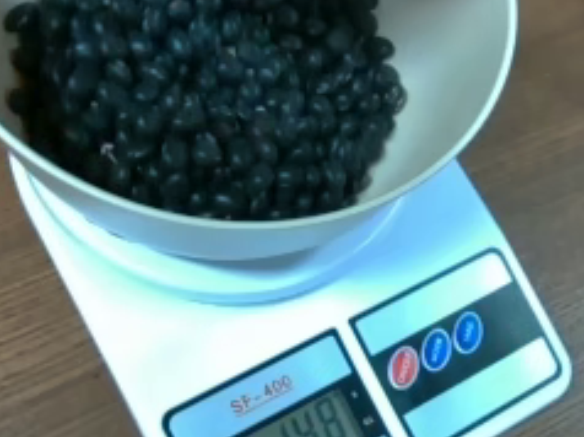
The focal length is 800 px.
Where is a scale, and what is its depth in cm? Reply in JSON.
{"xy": [322, 369], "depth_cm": 27.5}
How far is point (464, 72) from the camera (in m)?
0.250
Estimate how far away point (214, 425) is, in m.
0.261
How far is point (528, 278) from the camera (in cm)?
32.7
